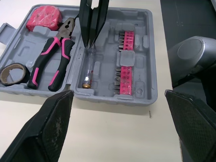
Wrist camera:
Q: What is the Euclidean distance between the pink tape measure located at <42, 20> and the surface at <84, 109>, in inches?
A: Roughly 7.5 inches
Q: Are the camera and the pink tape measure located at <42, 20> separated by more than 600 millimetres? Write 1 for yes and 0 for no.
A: 0
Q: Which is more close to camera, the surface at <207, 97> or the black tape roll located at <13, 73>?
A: The black tape roll located at <13, 73>
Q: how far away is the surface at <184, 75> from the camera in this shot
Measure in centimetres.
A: Roughly 33.7 centimetres
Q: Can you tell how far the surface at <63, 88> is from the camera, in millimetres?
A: Roughly 181 millimetres
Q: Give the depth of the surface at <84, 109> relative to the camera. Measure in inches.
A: Roughly 7.4 inches
